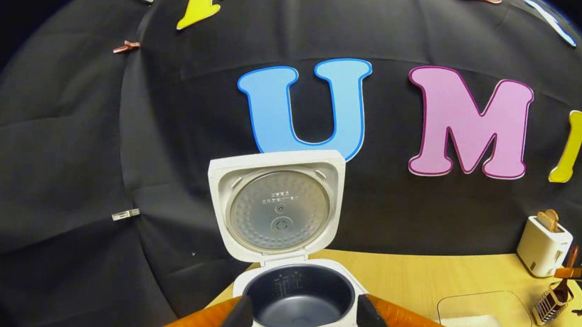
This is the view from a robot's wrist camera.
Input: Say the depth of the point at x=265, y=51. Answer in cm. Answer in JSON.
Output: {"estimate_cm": 52}
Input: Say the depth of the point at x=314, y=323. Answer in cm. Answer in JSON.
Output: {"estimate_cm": 33}
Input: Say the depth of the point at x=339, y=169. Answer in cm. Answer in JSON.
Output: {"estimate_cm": 40}
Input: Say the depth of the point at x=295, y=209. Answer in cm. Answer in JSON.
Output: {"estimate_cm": 42}
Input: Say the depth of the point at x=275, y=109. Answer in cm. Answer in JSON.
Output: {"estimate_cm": 55}
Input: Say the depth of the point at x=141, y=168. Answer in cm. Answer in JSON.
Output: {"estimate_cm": 67}
